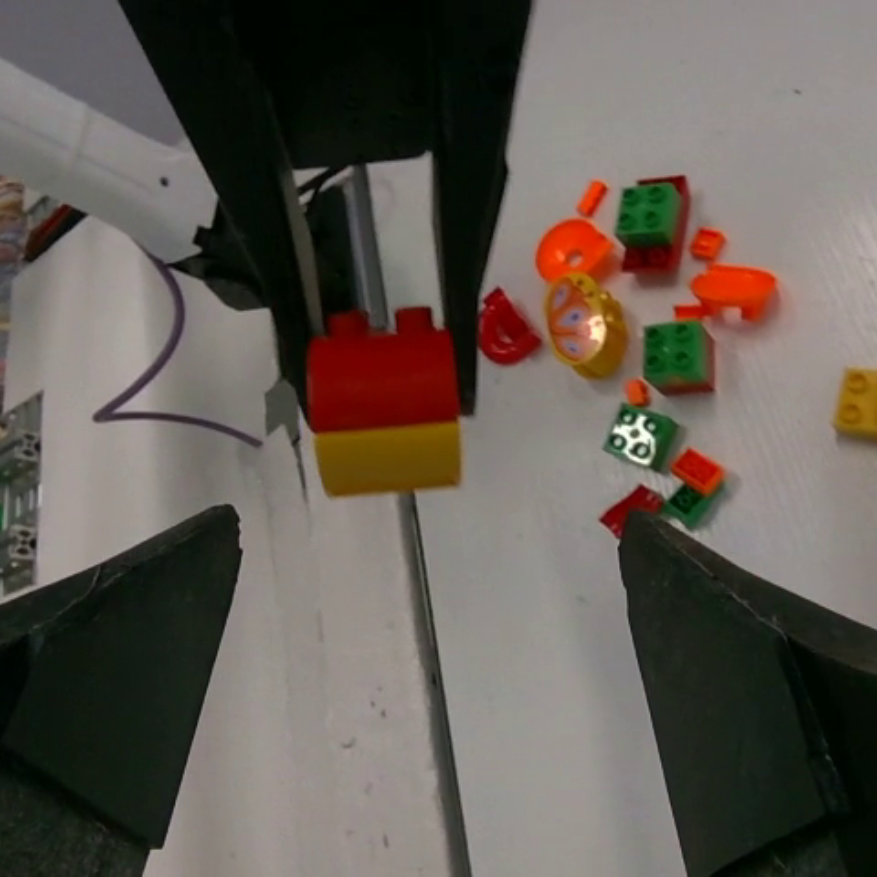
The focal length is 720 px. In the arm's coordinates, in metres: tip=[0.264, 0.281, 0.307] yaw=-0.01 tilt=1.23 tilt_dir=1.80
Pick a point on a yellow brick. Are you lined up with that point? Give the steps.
Yellow brick: pixel (870, 406)
Where the gripper would land if it went straight down: (744, 598)
Gap right in the picture ~ 0.074 m
Gap up in the picture ~ 0.091 m
Picture right, in the arm's axes = (cos(yaw), sin(yaw)) = (cos(-0.01), sin(-0.01)) = (1.000, -0.010)
Picture up, in the arm's axes = (-sin(yaw), cos(yaw)) = (0.010, 1.000)
Move = gap right * picture right + gap up * picture up = 0.074 * (1.000, -0.010) + 0.091 * (0.010, 1.000) = (0.075, 0.090) m
Goal = tip + move = (0.264, 0.281) + (0.075, 0.090) = (0.339, 0.371) m
Length of the move = sqrt(0.075**2 + 0.090**2) = 0.117 m
Lined up (within 0.02 m)? 0.117 >= 0.02, so no
